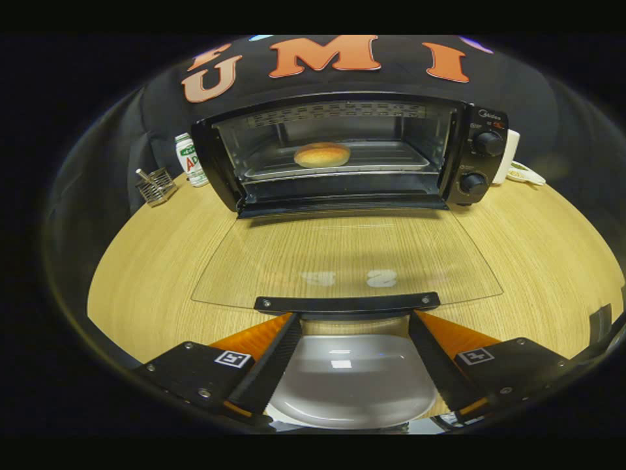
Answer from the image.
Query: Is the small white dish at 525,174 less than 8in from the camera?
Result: nope
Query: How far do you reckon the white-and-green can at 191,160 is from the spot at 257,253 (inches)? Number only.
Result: 17.0
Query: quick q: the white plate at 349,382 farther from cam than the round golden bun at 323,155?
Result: nope
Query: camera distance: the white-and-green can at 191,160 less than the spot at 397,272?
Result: nope
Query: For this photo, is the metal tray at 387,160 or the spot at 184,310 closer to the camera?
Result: spot at 184,310
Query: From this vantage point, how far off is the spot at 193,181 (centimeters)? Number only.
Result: 52.9
